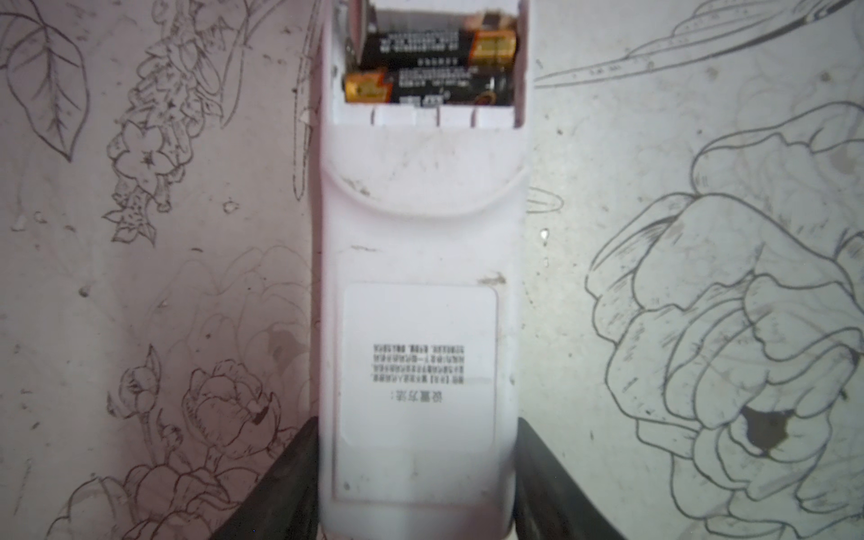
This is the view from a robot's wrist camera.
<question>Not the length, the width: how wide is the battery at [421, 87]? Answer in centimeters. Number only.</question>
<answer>1.0</answer>
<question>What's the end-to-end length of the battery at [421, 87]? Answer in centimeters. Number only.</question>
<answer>4.5</answer>
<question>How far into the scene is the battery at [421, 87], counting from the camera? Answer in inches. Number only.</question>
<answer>3.2</answer>
